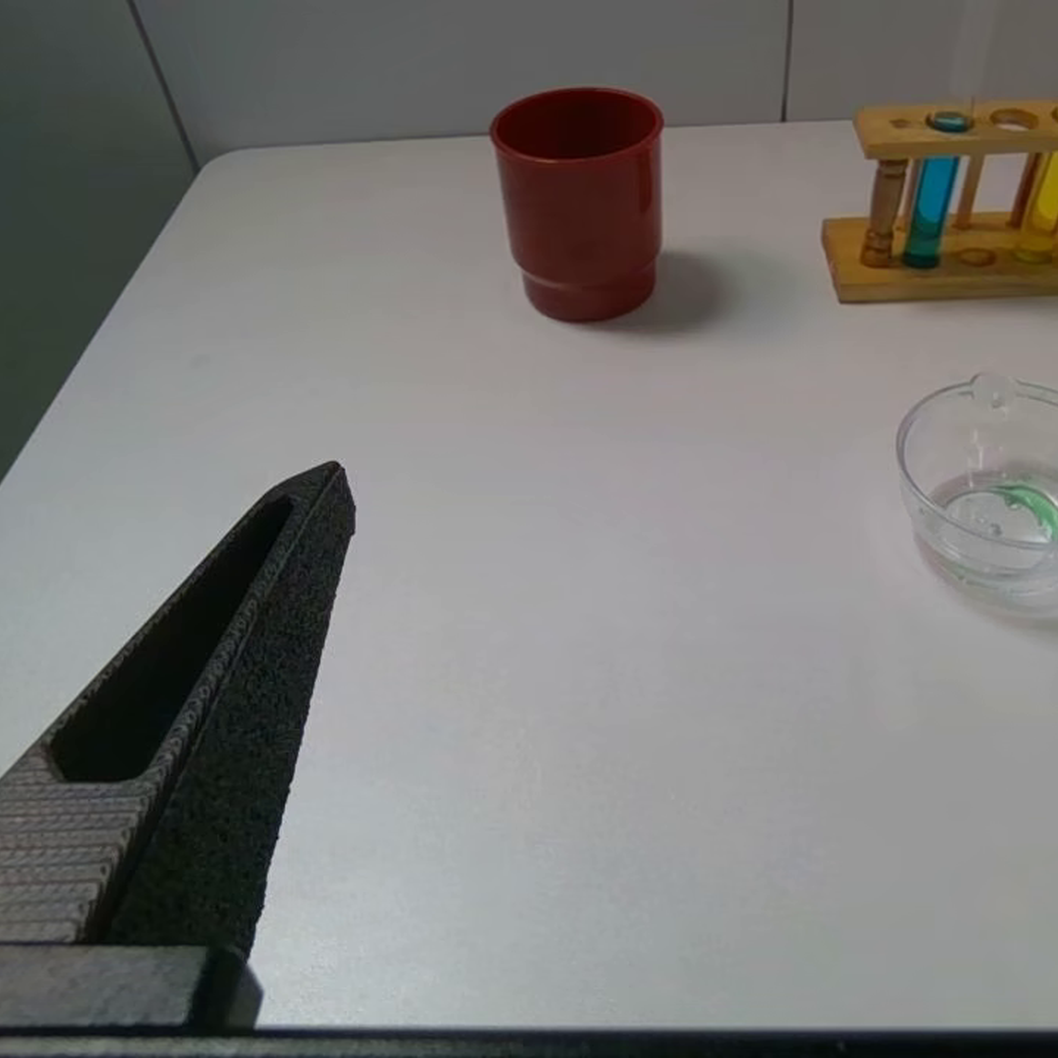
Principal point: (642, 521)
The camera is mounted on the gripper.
Estimate the camera-relative 3D coordinates of the blue tube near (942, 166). Units: m. Axes: x forward, y right, z down.
0.441, 0.140, -0.166
If the camera's axes are x forward, y right, z down, what are the coordinates of the red cup relative to the camera, in m?
0.480, -0.034, -0.197
